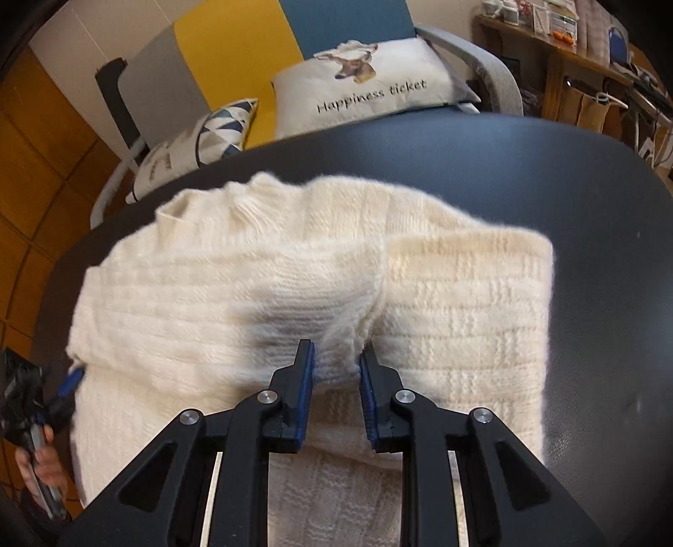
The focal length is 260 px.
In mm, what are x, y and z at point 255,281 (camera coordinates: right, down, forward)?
(-53, 0, 175)

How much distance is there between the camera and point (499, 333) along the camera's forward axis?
11.5 cm

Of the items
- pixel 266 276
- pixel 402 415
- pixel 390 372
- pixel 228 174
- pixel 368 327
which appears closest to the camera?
pixel 402 415

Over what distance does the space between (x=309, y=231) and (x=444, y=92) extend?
2.126ft

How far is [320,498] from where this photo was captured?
110 millimetres

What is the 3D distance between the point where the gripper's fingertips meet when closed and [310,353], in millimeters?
18

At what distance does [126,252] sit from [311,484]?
13.40 inches

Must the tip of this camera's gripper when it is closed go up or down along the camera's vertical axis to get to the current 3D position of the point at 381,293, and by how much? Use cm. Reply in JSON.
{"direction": "up", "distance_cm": 2.9}

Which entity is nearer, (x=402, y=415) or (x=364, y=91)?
(x=402, y=415)

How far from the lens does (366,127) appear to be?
0.864 feet

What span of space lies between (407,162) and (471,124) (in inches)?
4.40

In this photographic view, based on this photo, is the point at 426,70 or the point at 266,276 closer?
the point at 266,276

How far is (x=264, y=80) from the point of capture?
70.3 cm

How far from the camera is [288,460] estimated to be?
125 mm

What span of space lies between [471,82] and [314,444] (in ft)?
2.722

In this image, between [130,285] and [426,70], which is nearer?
[130,285]

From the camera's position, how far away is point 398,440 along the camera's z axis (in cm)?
6.8

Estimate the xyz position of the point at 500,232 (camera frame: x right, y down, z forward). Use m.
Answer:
(0.110, -0.032, 0.142)

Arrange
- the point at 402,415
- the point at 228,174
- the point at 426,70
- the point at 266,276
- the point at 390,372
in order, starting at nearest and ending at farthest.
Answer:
the point at 402,415
the point at 390,372
the point at 266,276
the point at 228,174
the point at 426,70

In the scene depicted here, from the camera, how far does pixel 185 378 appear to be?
159mm

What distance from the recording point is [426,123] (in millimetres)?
241

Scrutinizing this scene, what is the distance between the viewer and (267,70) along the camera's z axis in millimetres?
672

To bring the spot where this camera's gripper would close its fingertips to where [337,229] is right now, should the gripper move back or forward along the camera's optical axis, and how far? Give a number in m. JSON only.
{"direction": "forward", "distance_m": 0.054}

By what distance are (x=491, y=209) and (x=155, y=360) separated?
0.990ft

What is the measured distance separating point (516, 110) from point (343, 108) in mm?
429

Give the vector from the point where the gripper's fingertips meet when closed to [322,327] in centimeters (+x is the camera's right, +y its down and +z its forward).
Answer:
(-0.7, -0.9, 1.8)

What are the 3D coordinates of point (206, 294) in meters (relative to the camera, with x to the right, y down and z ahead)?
(-0.098, 0.011, 0.184)
